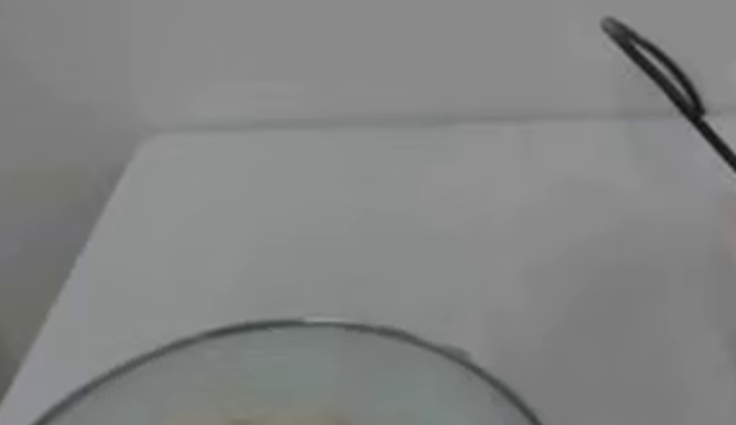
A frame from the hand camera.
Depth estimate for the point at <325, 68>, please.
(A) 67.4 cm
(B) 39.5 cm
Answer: (A)
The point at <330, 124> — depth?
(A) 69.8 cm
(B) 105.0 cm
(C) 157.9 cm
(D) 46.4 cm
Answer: (A)
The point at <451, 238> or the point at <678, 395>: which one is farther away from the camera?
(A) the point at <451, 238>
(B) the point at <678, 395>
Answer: (A)
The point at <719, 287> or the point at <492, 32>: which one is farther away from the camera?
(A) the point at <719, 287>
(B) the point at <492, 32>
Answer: (B)
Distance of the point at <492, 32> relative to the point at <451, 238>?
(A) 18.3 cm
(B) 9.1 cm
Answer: (A)
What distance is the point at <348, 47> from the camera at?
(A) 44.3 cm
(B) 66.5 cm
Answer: (B)
